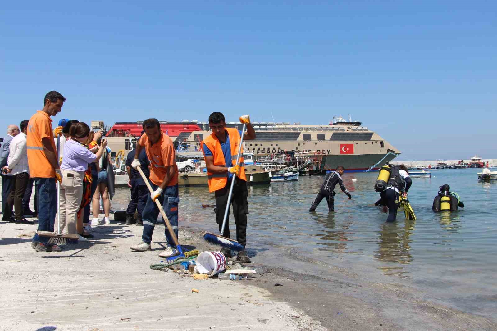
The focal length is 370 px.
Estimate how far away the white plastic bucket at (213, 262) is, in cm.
376.0
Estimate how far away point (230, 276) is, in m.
3.680
